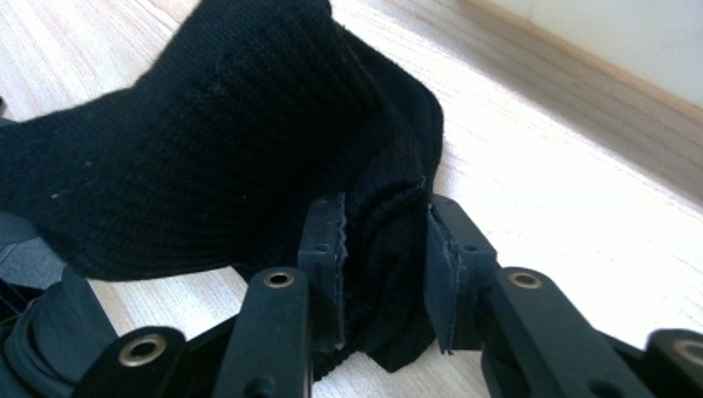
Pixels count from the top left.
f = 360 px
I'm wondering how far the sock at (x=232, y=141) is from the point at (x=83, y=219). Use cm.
3.5 cm
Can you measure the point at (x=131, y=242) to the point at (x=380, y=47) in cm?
12.1 cm
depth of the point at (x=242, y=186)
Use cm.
8.1 cm
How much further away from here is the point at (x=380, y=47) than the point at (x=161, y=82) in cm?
8.7 cm
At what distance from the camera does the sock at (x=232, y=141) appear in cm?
7.2 cm
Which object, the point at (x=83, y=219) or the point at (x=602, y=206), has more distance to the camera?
the point at (x=602, y=206)
